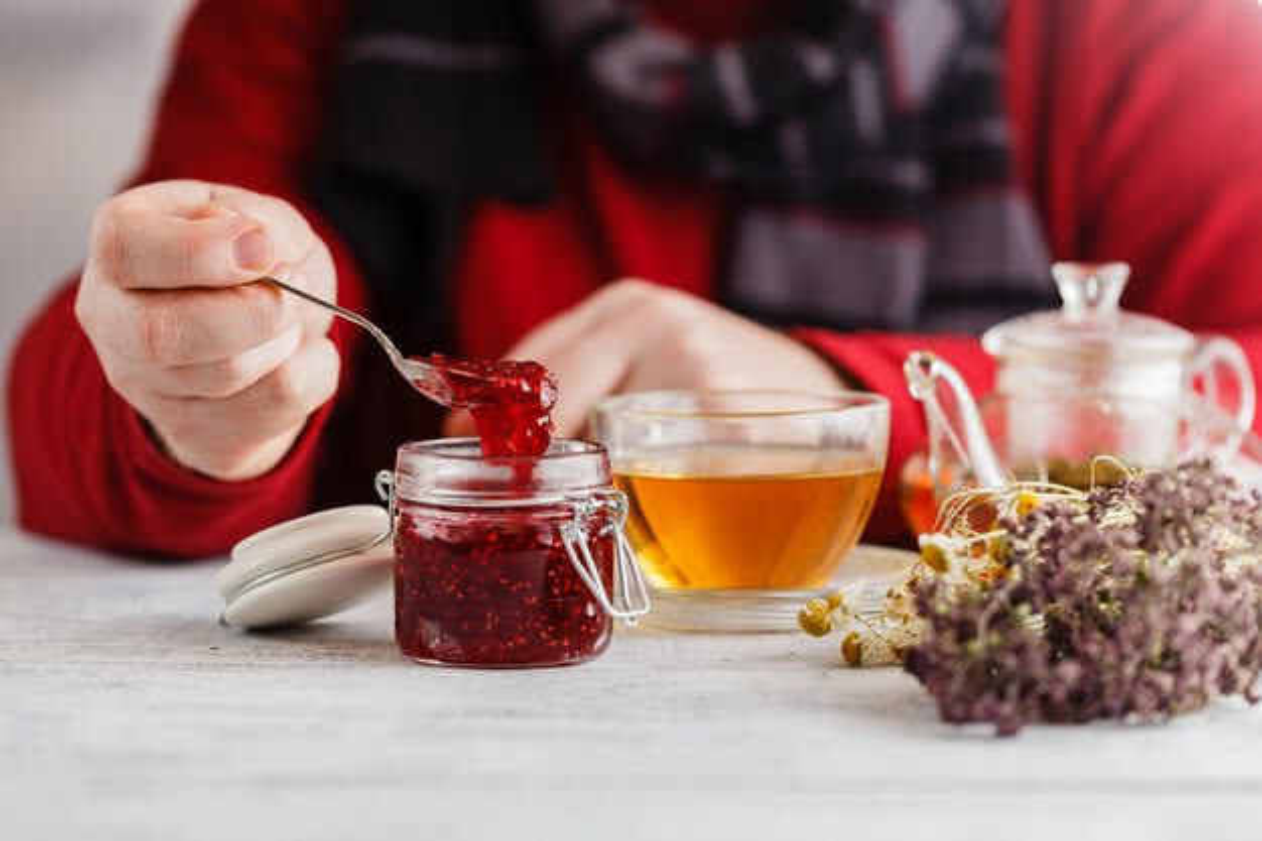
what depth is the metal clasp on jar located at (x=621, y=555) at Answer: 0.790 meters
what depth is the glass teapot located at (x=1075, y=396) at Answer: 0.926 meters
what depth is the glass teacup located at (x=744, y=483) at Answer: 0.849 meters
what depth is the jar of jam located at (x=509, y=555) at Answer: 0.757 meters
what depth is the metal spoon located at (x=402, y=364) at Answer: 0.832 meters
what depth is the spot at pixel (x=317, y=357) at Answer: 0.868 meters
